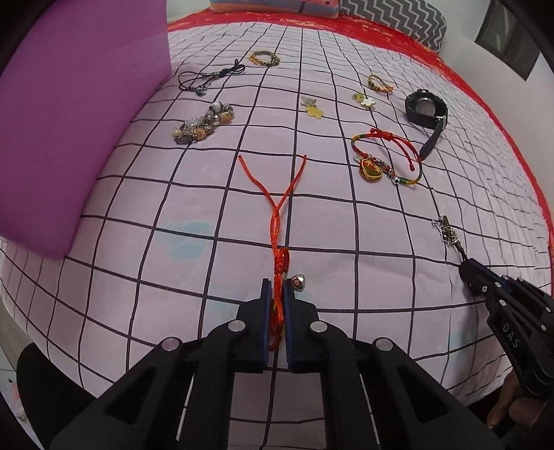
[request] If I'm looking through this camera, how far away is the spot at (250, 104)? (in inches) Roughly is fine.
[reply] About 8 inches.
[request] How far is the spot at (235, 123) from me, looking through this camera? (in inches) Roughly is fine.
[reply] Somewhere near 7 inches.
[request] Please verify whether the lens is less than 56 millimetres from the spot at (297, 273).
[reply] No.
